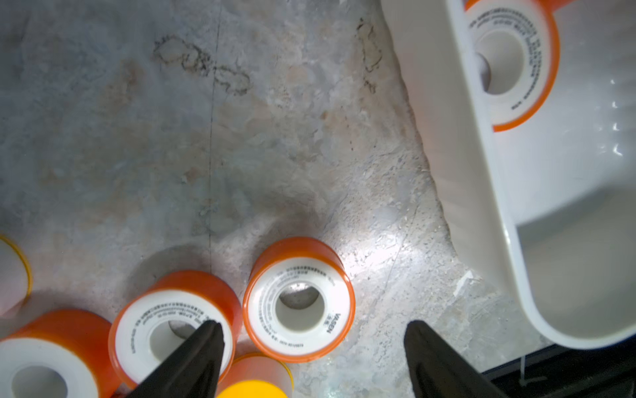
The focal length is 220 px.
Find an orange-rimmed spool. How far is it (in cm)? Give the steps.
Pixel: (296, 336)
Edge pixels: (243, 299), (354, 299)
Apparent size = 354 − 243 = 111 px
Real size ≈ 7.2 cm
Distance from the camera = focal length × real size ÷ apparent size = 220 × 7.2 ÷ 111 = 14.3 cm
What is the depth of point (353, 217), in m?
0.163
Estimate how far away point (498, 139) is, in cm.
15.8
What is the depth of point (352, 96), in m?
0.151
